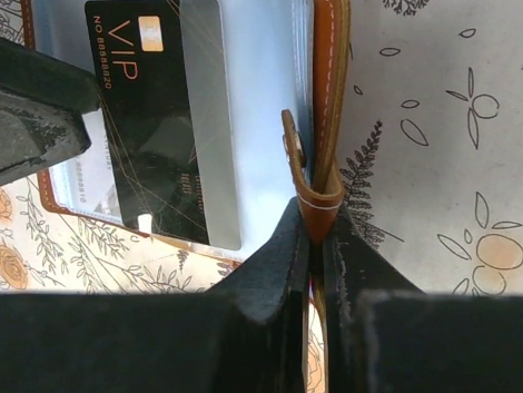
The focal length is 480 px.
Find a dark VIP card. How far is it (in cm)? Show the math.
Pixel: (134, 27)
Opposite edges: (131, 0), (159, 232)
Size in pixels = sqrt((159 - 131)^2 + (232 - 0)^2) = 234 px
True size: about 8.2 cm
Depth = focal length * true size / size in pixels = 480 * 8.2 / 234 = 16.8 cm
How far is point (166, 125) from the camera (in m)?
0.16
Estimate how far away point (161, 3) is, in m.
0.15
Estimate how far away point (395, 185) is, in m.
0.14
